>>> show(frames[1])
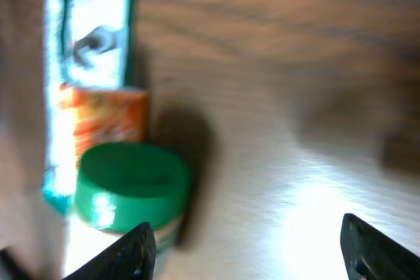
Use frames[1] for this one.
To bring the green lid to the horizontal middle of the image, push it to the right.
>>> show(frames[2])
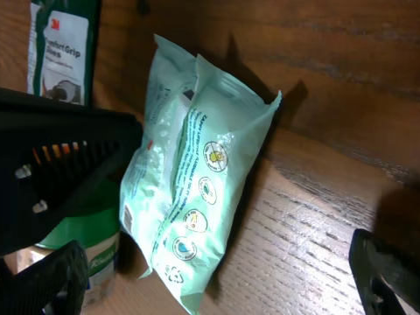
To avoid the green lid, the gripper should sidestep right.
